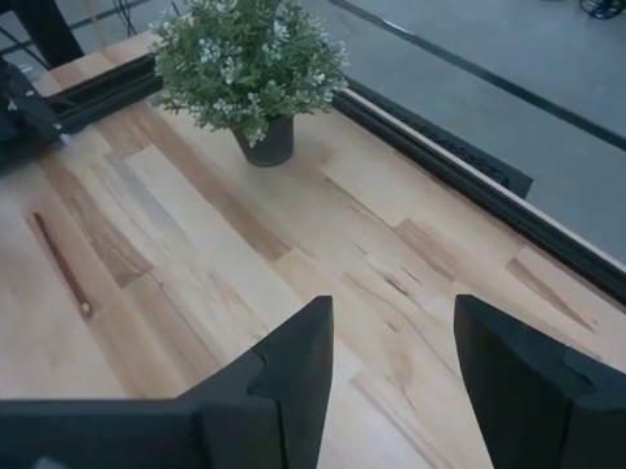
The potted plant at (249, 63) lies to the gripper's left.
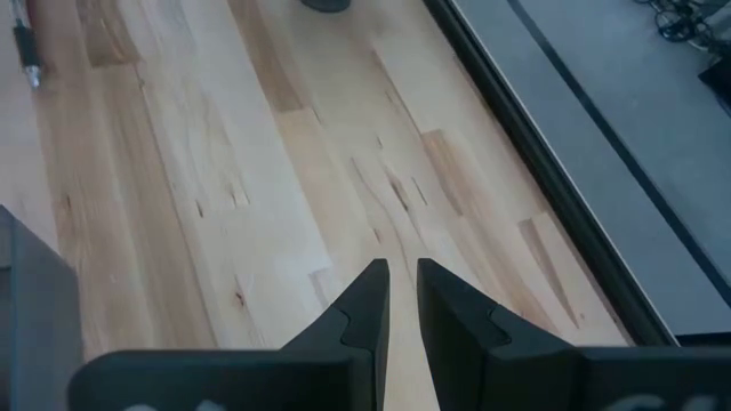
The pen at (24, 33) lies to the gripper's left.
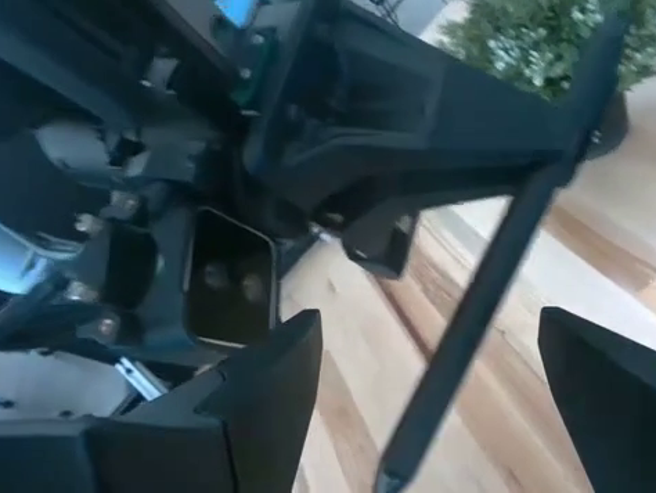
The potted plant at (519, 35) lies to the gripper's right.
